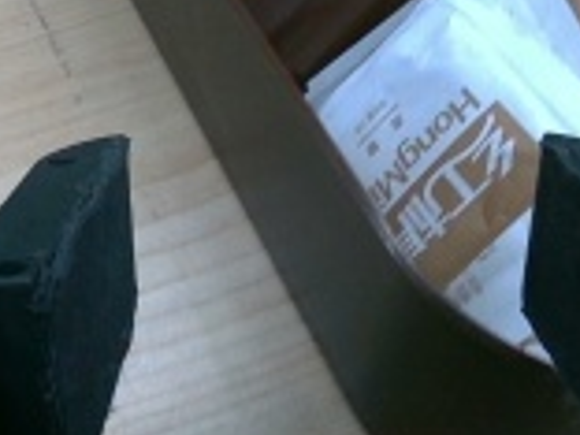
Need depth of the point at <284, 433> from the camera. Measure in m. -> 0.167 m.
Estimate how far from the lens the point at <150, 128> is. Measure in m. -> 0.216 m.
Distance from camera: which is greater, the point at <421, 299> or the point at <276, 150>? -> The point at <276, 150>.
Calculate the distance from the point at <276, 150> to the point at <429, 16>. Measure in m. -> 0.057 m.
